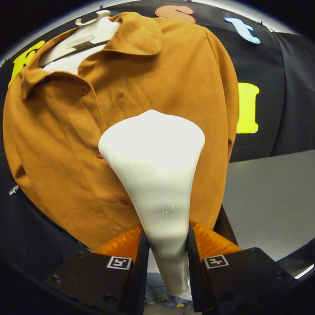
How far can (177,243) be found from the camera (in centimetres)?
9.9

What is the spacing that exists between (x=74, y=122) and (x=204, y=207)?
0.764ft

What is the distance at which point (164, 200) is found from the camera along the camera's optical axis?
0.344 feet

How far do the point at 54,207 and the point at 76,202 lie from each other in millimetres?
55

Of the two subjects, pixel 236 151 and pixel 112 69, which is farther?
pixel 236 151

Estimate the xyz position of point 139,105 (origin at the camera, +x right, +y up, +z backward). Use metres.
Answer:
(-0.021, 0.069, -0.154)

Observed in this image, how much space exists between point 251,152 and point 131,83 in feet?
2.966

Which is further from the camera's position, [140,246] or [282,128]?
[282,128]

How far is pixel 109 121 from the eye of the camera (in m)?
0.159

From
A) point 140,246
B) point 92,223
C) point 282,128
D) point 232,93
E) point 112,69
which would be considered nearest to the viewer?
point 140,246

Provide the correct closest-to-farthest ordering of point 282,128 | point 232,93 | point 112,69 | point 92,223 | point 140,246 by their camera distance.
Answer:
point 140,246 < point 112,69 < point 232,93 < point 92,223 < point 282,128

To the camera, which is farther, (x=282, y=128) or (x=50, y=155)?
(x=282, y=128)

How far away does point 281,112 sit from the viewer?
648mm

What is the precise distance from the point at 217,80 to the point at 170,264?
244 millimetres

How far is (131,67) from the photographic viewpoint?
0.441ft

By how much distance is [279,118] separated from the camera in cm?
67.0

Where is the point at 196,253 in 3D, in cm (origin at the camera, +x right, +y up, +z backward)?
(2.5, -7.6, -7.5)

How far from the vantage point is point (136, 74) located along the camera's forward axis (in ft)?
0.460

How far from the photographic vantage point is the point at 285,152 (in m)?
0.730

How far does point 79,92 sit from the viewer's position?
0.140 meters

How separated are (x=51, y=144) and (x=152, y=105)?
0.510 ft

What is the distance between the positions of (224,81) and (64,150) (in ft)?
0.818

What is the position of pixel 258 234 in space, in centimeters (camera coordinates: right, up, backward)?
(16.6, -14.8, -16.0)
